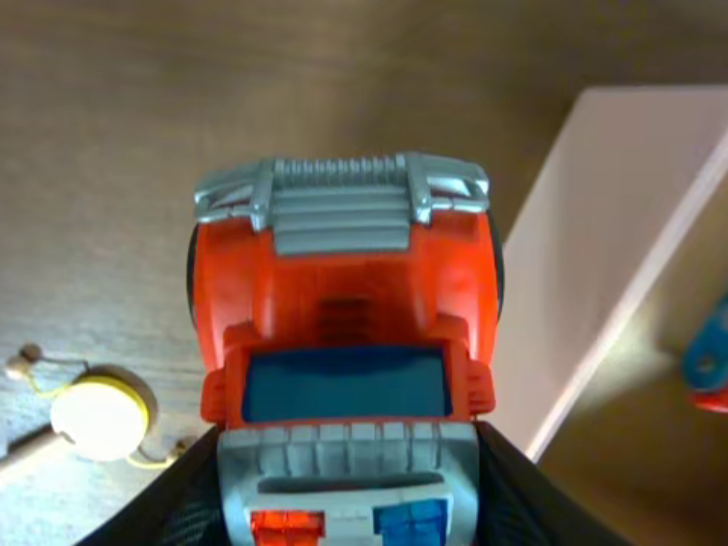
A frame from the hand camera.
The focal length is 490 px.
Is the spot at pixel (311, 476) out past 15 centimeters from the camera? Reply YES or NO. NO
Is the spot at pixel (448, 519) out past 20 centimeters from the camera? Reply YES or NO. NO
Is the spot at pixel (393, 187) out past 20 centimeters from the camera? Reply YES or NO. NO
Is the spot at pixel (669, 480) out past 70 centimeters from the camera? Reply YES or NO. NO
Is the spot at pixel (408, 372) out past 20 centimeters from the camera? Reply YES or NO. NO
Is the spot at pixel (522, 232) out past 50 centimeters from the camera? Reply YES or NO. NO
